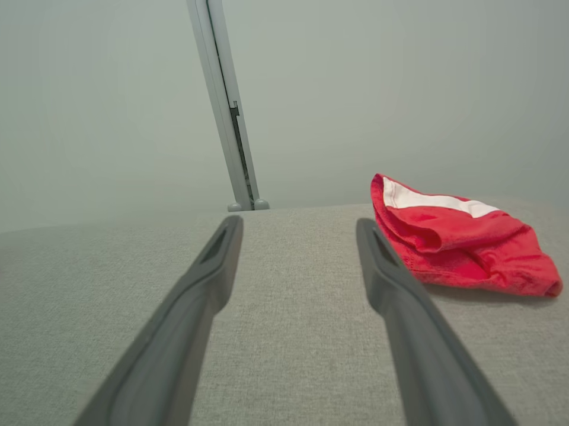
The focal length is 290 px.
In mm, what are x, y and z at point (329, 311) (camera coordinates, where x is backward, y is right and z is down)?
(-255, 40, 88)

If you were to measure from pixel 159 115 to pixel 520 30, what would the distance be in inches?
31.16

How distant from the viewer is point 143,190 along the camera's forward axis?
82.0 cm

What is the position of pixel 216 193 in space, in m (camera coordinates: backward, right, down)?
(-0.789, -0.181, -0.052)

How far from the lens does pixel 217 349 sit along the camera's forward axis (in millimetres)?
240

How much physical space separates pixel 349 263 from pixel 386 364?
0.382 ft

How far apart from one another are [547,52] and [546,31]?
1.59 inches

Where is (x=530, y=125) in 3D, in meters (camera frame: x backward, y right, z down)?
(-0.585, 0.542, -0.193)

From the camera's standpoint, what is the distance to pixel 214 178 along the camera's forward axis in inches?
30.18

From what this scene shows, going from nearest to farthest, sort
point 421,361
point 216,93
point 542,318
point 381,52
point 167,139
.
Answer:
point 421,361, point 542,318, point 381,52, point 216,93, point 167,139

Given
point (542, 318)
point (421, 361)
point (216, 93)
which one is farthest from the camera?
point (216, 93)

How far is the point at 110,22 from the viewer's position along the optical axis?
2.032 ft

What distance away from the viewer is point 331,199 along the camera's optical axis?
29.73 inches

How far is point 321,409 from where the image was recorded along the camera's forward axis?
18.8 cm

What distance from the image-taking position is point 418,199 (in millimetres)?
321

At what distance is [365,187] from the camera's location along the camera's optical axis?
28.36 inches

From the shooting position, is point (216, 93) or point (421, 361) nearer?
point (421, 361)

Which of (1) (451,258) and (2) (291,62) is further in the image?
(2) (291,62)

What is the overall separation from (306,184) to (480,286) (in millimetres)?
547

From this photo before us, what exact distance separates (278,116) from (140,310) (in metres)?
0.515

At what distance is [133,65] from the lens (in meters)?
0.657

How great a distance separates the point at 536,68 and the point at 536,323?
1.933 ft

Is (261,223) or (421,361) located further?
(261,223)
